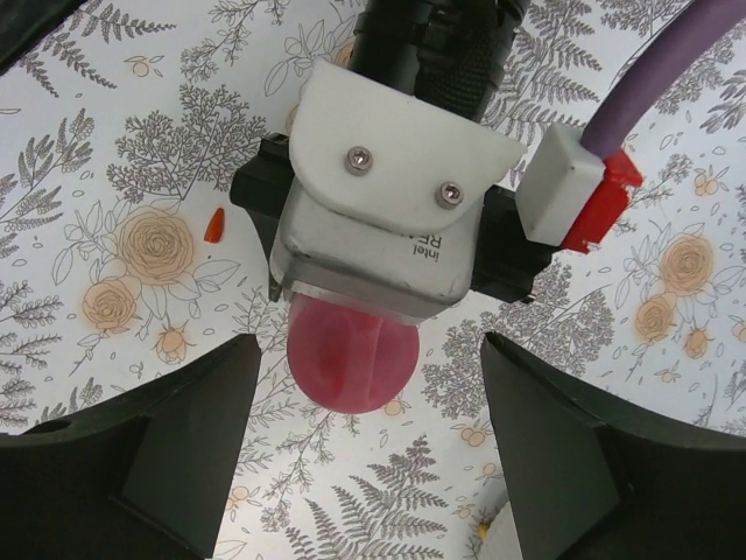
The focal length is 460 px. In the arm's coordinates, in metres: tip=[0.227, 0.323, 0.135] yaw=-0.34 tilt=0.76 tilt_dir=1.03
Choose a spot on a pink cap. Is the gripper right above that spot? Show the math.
Pink cap: at (353, 361)
Where the gripper would land: (369, 343)
Offset right in the picture ≈ -0.008 m
Offset up in the picture ≈ 0.000 m
Picture right, in the arm's axes = (cos(yaw), sin(yaw)) = (cos(-0.34), sin(-0.34)) = (0.943, -0.333)
Picture up, in the arm's axes = (-sin(yaw), cos(yaw)) = (0.333, 0.943)
Move = offset right × picture right + offset up × picture up = -0.008 × (0.943, -0.333) + 0.000 × (0.333, 0.943) = (-0.008, 0.003) m
New position = tip + move = (0.227, 0.323) + (-0.008, 0.003) = (0.219, 0.326) m
Length of the move = √((-0.008)² + 0.003²) = 0.009 m
Lined up (within 0.02 m)? 0.009 < 0.02, so yes
